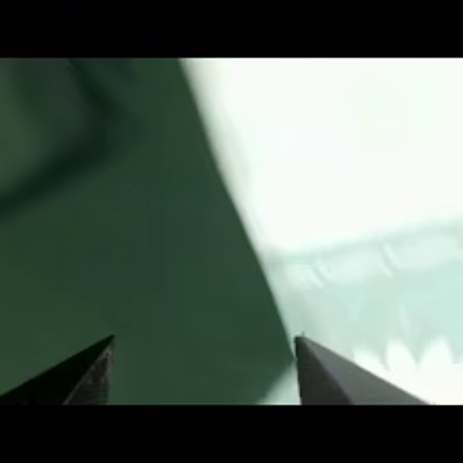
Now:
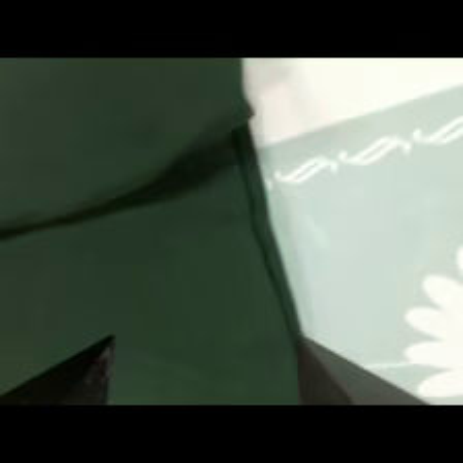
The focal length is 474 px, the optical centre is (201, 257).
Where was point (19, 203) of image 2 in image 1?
out of view
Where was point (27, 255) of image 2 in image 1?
out of view
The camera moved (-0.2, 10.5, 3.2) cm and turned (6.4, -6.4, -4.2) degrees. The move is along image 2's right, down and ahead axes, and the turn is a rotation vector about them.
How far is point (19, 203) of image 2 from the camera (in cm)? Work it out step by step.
In image 1: out of view, so can't triangulate
Depth by eye ≈ 34.4 cm
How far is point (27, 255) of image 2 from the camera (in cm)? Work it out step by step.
In image 1: out of view, so can't triangulate
Depth by eye ≈ 35.5 cm
